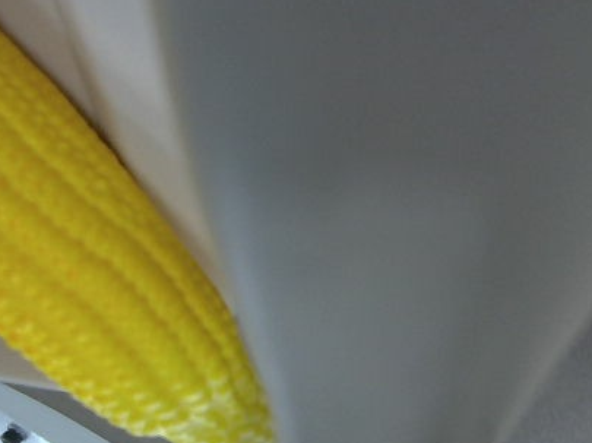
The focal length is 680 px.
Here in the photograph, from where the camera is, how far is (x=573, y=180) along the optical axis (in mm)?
116

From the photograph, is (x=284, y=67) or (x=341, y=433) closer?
(x=284, y=67)

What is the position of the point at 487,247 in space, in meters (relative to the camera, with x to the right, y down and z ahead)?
(0.036, 0.005, 0.128)

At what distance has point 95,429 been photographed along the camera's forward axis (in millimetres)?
327

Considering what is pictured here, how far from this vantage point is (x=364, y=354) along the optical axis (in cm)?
14.0

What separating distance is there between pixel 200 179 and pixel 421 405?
0.065 m

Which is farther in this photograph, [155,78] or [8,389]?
[8,389]

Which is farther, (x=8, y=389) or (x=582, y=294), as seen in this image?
(x=8, y=389)

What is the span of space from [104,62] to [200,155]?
0.029m

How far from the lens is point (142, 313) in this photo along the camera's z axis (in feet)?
0.454

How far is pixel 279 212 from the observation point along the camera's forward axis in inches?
5.38

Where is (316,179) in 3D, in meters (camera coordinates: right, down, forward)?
(0.004, -0.008, 0.130)

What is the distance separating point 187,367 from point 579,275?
79mm

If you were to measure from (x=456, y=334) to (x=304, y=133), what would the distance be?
5.0cm

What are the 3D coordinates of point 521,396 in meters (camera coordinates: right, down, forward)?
(0.047, 0.037, 0.148)

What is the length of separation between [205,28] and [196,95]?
0.015 m

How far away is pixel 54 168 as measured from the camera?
135 millimetres

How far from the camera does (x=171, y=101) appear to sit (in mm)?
139

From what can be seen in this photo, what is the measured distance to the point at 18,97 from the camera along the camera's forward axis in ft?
0.442

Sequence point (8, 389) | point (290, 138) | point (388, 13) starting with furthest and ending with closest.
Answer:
point (8, 389) → point (290, 138) → point (388, 13)

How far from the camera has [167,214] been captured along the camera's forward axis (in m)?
0.152

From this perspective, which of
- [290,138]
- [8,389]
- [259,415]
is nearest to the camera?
[290,138]

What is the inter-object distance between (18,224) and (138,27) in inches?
1.78
